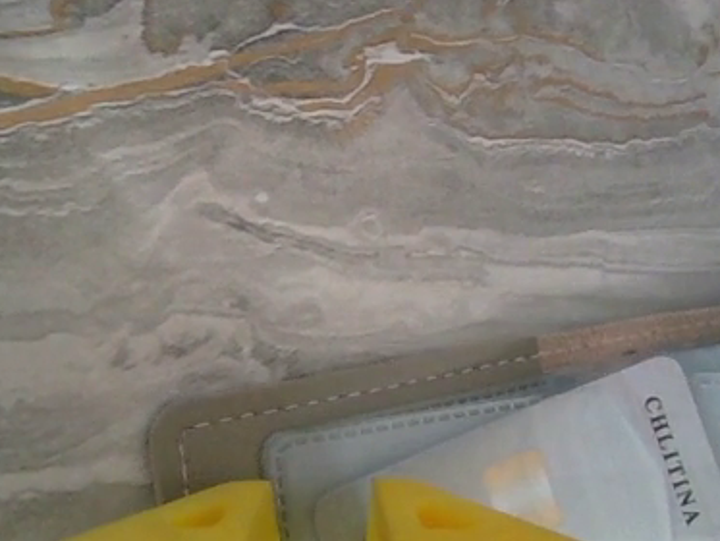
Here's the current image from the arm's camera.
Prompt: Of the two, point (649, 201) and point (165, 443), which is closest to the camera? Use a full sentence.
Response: Of point (165, 443) and point (649, 201), the one nearer the lens is point (165, 443).

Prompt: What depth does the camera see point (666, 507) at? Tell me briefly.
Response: In this image, the depth of point (666, 507) is roughly 119mm.

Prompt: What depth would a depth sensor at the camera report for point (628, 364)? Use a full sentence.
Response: As far as I can tell, point (628, 364) is 132mm from the camera.

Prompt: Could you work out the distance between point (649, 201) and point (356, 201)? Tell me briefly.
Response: The Euclidean distance from point (649, 201) to point (356, 201) measures 60mm.

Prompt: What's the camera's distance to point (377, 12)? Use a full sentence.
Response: Seen from the camera, point (377, 12) lies at a depth of 117mm.

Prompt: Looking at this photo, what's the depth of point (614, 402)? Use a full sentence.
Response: Seen from the camera, point (614, 402) lies at a depth of 119mm.

